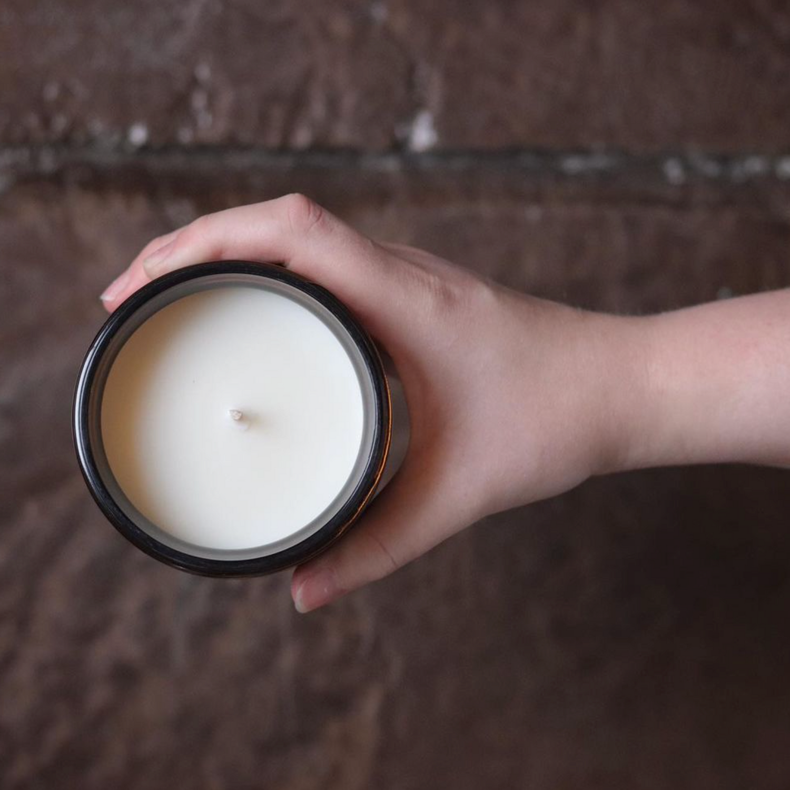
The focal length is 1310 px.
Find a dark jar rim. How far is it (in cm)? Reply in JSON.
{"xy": [91, 424], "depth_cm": 33.7}
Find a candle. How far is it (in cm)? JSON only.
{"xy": [233, 418], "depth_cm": 34.4}
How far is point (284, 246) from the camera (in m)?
0.367
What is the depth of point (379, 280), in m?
0.367
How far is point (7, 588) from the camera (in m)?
0.456
